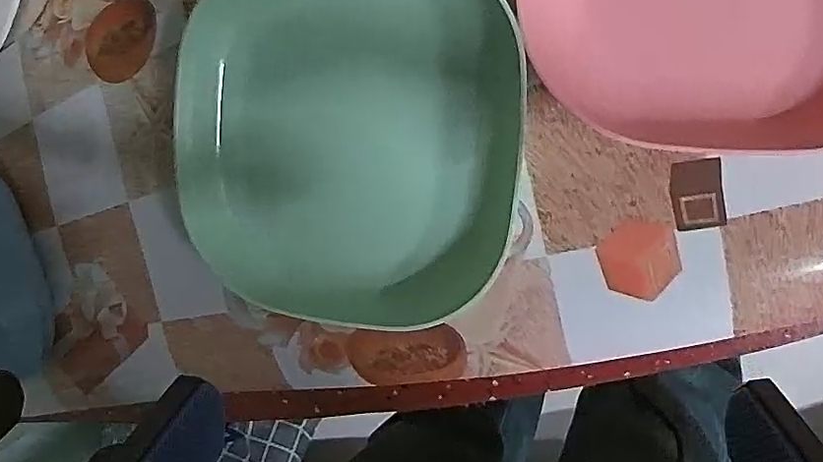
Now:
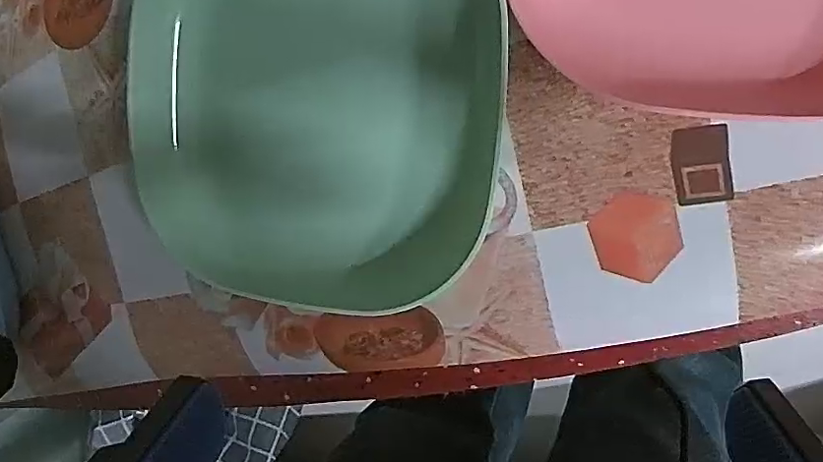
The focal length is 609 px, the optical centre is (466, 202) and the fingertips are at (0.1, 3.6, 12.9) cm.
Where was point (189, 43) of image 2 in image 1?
[232, 83]
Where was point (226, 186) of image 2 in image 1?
[265, 213]
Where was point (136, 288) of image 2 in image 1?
[173, 308]
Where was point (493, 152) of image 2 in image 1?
[512, 185]
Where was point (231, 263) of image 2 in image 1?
[268, 284]
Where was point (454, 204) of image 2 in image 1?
[476, 232]
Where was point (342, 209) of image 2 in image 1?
[372, 235]
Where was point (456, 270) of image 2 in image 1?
[478, 291]
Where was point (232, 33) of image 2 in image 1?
[273, 75]
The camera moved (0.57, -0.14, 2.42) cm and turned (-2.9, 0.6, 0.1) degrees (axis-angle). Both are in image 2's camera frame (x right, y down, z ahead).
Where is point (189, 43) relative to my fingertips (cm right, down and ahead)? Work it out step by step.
Match in image 1: (232, 83)
Lens distortion: too large to triangulate
Estimated depth: about 21.0 cm
Right of the camera: about -10.6 cm
Down from the camera: about -6.1 cm
Offset = (right, down, depth) - fingertips = (-10.6, -6.1, 21.0) - (0.1, 3.6, 12.9) = (-10.7, -9.7, 8.1) cm
Is that point where the fingertips would close? no
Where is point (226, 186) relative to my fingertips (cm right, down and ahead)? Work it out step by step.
Match in image 1: (265, 213)
Lens distortion: too large to triangulate
Estimated depth: about 21.8 cm
Right of the camera: about -9.1 cm
Down from the camera: about -0.6 cm
Offset = (right, down, depth) - fingertips = (-9.1, -0.6, 21.8) - (0.1, 3.6, 12.9) = (-9.2, -4.2, 8.9) cm
Is that point where the fingertips would close? no
